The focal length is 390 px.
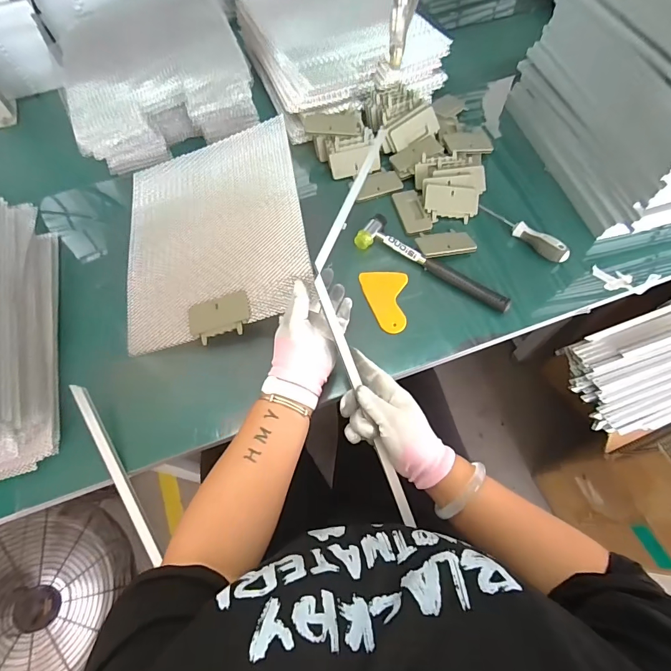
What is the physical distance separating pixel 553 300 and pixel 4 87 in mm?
1101

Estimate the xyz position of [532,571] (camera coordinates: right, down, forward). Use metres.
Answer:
(0.197, 0.235, 0.389)

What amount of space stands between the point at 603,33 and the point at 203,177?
58.5cm

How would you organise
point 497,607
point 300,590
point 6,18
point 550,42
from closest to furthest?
point 497,607 < point 300,590 < point 550,42 < point 6,18

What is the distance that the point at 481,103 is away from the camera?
117.5 centimetres

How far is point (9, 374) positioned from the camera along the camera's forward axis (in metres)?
0.43

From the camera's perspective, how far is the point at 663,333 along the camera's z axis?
691mm

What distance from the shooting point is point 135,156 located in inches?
27.09

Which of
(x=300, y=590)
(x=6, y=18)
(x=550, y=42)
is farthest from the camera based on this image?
(x=6, y=18)

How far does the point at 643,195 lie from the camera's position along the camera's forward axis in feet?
1.69

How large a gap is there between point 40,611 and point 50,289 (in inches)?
27.16

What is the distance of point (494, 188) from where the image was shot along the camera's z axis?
82.9 cm

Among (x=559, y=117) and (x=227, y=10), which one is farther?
(x=227, y=10)

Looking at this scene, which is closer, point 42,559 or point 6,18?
point 6,18

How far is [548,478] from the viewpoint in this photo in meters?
1.09

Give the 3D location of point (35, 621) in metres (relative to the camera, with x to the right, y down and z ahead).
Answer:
(-0.598, 0.569, 0.777)

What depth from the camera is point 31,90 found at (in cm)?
75.5

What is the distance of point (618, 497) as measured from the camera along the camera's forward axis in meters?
0.82

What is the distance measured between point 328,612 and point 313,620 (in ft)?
0.05

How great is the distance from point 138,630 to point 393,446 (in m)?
0.27

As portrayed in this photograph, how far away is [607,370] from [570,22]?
0.54m

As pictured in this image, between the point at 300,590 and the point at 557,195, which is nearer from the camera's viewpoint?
the point at 300,590

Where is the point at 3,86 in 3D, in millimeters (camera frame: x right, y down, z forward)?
(-622, -465, 731)
